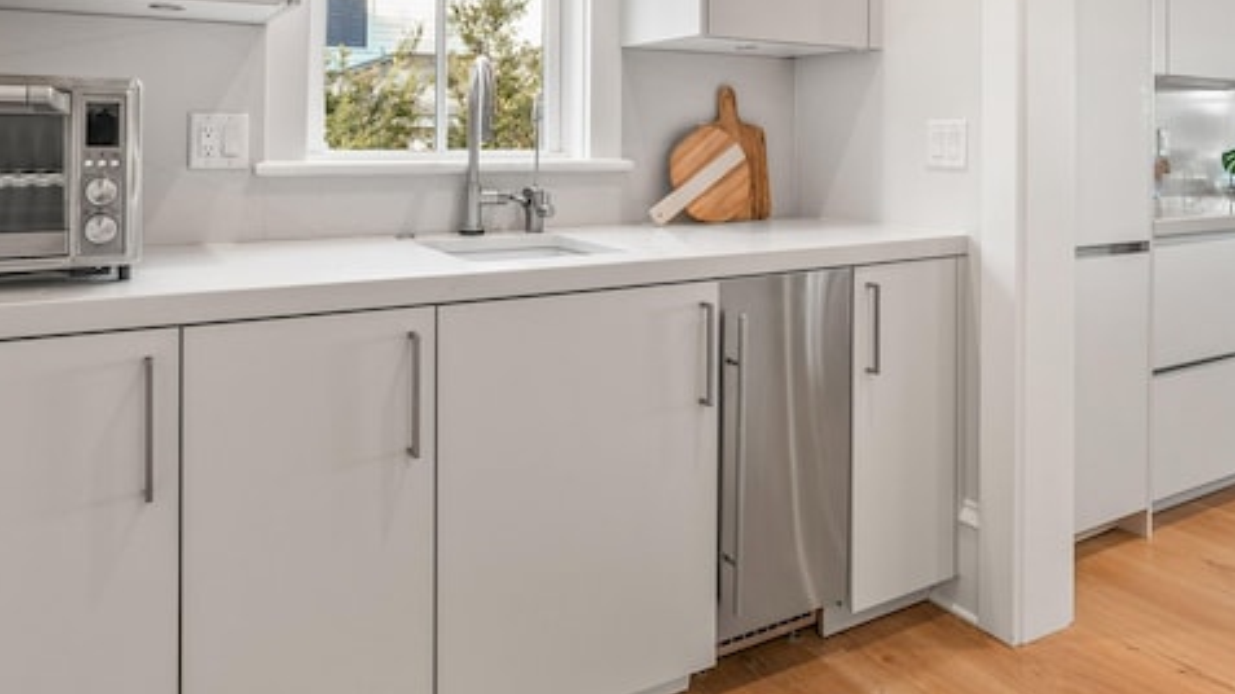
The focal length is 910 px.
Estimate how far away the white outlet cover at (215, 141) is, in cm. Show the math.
Edges: (188, 141), (250, 141)
True size ≈ 13.4 cm
Size in pixels = 250 - 188 = 62 px
Depth = focal length · true size / size in pixels = 910 · 13.4 / 62 = 196.7 cm
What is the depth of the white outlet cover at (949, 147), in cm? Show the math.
Edges: (946, 118), (946, 170)
True size ≈ 12.4 cm
Size in pixels = 170 - 118 = 52 px
Depth = focal length · true size / size in pixels = 910 · 12.4 / 52 = 217.0 cm
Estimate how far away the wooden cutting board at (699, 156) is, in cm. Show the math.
Edges: (710, 120), (709, 222)
True size ≈ 27.9 cm
Size in pixels = √((710 - 709)² + (222 - 120)²) = 102 px
Depth = focal length · true size / size in pixels = 910 · 27.9 / 102 = 248.9 cm
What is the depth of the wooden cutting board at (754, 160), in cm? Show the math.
Edges: (722, 84), (769, 218)
True size ≈ 40.3 cm
Size in pixels = √((769 - 722)² + (218 - 84)²) = 142 px
Depth = focal length · true size / size in pixels = 910 · 40.3 / 142 = 258.3 cm
